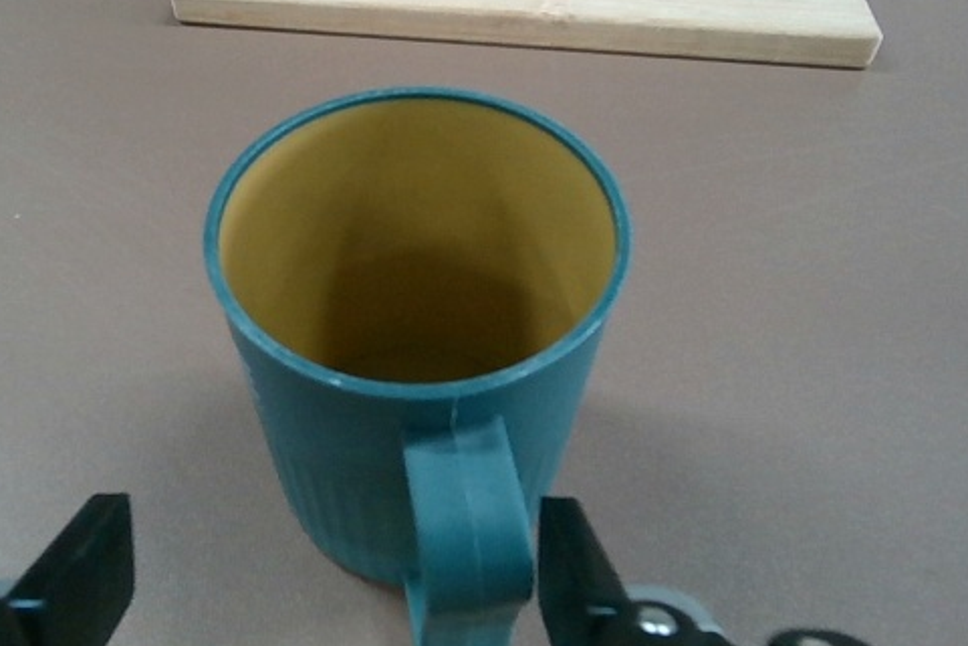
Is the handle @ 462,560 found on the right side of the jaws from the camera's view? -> yes
